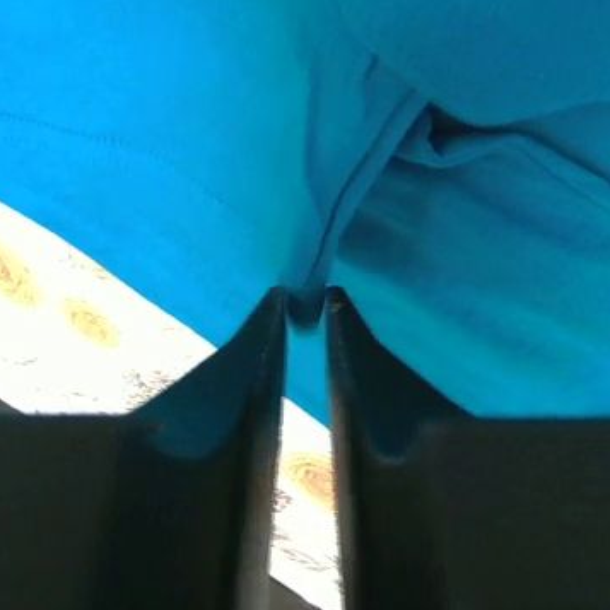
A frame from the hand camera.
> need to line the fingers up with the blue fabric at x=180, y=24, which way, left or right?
left
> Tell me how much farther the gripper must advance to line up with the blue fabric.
3.8 centimetres
